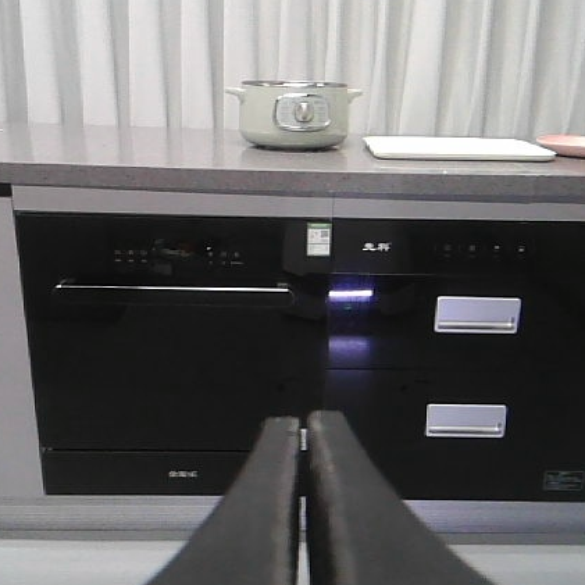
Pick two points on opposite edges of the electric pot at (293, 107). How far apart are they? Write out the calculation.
Real size ≈ 13.6 cm
Edges: (293, 81), (293, 147)
Size in pixels = 147 - 81 = 66 px
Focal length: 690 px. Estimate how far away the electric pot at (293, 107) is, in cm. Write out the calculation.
Depth = focal length * real size / size in pixels = 690 * 13.6 / 66 = 142.2 cm
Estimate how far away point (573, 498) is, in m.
1.514
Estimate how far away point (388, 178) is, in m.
1.255
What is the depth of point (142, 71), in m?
1.807
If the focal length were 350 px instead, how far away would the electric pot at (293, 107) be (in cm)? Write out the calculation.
Depth = focal length * real size / size in pixels = 350 * 13.6 / 66 = 72.1 cm
